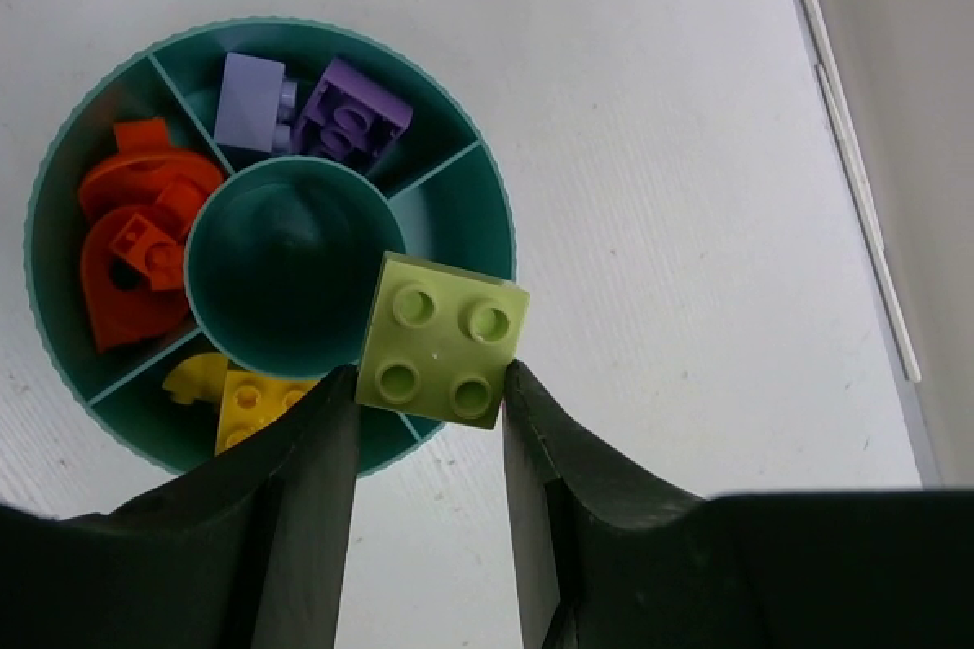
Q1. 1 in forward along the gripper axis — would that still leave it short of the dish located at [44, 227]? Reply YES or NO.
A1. YES

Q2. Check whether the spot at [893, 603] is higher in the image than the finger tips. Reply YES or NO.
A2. NO

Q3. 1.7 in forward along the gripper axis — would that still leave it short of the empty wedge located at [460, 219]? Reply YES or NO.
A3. YES

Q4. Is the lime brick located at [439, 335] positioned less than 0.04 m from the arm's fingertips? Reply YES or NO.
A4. YES

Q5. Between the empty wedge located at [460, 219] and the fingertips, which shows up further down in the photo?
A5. the fingertips

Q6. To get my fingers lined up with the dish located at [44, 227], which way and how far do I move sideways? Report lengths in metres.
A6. left by 0.114

